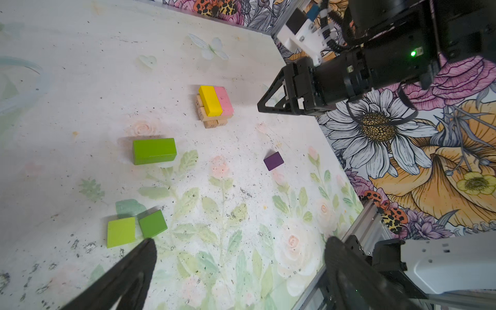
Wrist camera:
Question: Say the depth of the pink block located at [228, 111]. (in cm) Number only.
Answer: 37

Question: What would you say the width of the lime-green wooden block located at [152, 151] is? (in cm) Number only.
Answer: 3

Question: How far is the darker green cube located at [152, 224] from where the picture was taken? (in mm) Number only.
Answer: 248

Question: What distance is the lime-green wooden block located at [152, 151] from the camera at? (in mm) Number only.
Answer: 272

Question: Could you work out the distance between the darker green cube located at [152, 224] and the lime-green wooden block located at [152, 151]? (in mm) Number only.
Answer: 101

